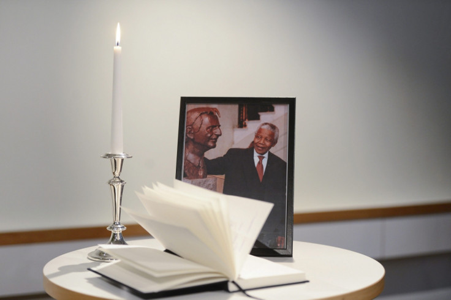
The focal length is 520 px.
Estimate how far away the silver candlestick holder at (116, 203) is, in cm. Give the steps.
Edges: (120, 153), (105, 261)
Real span ≈ 20.9 cm
Span in pixels = √((120 − 105)² + (261 − 153)²) = 109 px
Distance = focal length × real span ÷ span in pixels = 520 × 20.9 ÷ 109 = 99.7 cm
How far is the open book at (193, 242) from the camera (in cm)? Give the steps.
Edges: (106, 277), (292, 268)
Real span ≈ 27.6 cm
Span in pixels = √((292 − 106)² + (277 − 268)²) = 186 px
Distance = focal length × real span ÷ span in pixels = 520 × 27.6 ÷ 186 = 77.2 cm
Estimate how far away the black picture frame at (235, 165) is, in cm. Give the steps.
Edges: (254, 97), (254, 255)
Real span ≈ 31.6 cm
Span in pixels = 255 − 97 = 158 px
Distance = focal length × real span ÷ span in pixels = 520 × 31.6 ÷ 158 = 104.0 cm
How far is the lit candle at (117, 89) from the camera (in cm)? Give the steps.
Edges: (117, 23), (116, 154)
Real span ≈ 24.3 cm
Span in pixels = √((117 − 116)² + (154 − 23)²) = 131 px
Distance = focal length × real span ÷ span in pixels = 520 × 24.3 ÷ 131 = 96.5 cm
